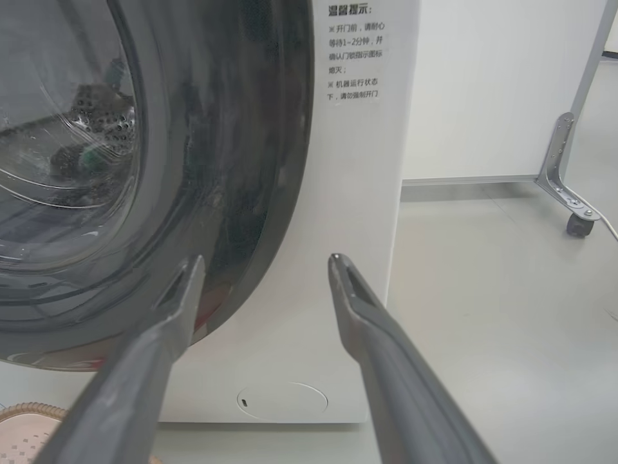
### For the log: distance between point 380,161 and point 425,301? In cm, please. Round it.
~48 centimetres

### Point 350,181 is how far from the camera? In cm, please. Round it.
~23 centimetres

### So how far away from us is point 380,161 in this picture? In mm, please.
~222 millimetres

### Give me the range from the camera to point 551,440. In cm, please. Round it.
~40 centimetres

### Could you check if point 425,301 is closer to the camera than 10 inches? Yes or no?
no

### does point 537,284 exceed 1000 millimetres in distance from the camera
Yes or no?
no

